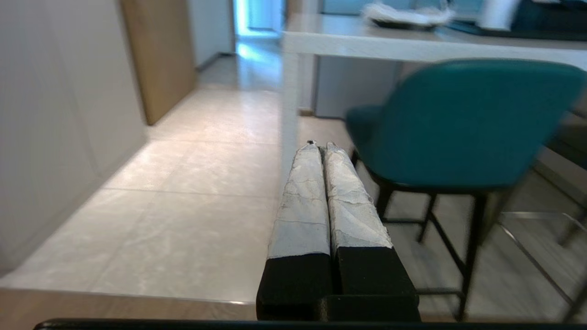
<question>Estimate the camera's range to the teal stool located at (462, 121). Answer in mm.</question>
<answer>Approx. 601 mm</answer>
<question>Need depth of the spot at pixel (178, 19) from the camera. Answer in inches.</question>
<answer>Approx. 101 in</answer>
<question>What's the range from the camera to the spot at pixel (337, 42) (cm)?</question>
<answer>Approx. 61 cm</answer>
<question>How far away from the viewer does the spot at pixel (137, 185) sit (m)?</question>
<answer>Approx. 1.63 m</answer>
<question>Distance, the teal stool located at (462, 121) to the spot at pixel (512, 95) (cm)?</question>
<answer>Approx. 9 cm</answer>
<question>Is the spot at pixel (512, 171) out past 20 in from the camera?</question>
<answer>Yes</answer>
